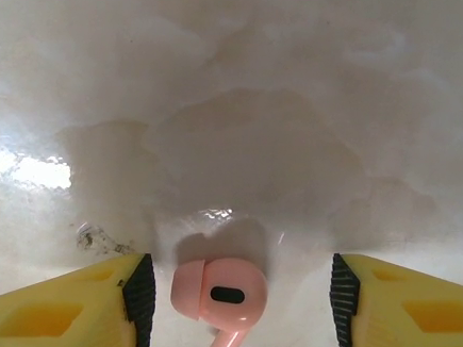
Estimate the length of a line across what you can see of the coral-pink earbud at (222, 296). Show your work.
Real size ≈ 1.8 cm
Edges: (199, 261), (246, 333)
Size in pixels = √((246 - 199)² + (333 - 261)²) = 86 px
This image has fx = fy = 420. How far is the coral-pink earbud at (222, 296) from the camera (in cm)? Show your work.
Distance = focal length × real size / size in pixels = 420 × 1.8 / 86 = 8.8 cm
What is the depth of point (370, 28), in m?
0.082
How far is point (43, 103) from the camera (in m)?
0.083
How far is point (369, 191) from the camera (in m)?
0.095
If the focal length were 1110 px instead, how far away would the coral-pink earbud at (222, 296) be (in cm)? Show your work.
Distance = focal length × real size / size in pixels = 1110 × 1.8 / 86 = 23.2 cm
